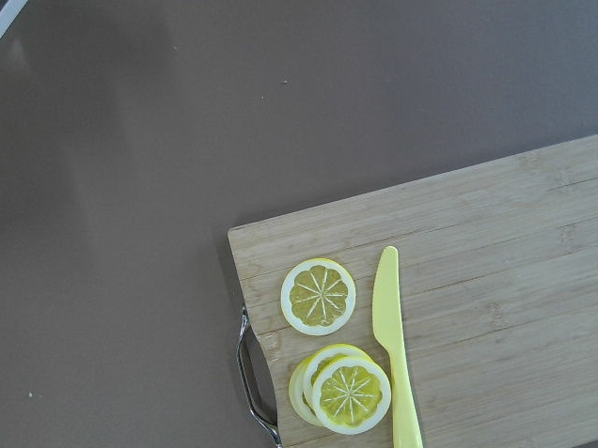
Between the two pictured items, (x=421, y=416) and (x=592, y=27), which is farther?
(x=592, y=27)

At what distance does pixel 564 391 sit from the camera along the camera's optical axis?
0.345 metres

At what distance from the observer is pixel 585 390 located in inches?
13.59

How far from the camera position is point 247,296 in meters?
0.336

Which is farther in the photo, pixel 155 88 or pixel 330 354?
pixel 155 88

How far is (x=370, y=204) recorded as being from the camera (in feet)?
1.117

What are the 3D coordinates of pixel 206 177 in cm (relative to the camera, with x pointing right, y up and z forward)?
(-7.4, 3.7, 35.0)

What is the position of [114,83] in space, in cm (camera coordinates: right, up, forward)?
(-14.7, 11.2, 34.8)

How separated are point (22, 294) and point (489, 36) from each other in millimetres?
430

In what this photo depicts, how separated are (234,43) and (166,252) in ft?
0.577

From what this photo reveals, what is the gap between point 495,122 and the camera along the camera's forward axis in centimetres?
36.0

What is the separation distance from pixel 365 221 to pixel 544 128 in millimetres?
172

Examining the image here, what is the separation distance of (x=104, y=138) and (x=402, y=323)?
0.276 m

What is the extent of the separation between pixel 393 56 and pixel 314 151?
0.101m

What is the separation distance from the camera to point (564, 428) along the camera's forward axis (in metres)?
0.343

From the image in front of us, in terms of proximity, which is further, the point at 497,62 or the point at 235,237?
the point at 497,62

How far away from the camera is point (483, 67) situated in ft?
1.183

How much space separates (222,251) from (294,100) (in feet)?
0.441

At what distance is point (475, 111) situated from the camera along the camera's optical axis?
0.360m

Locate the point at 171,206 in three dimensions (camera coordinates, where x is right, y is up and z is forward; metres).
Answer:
(-0.101, 0.014, 0.349)

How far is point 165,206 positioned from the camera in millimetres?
348
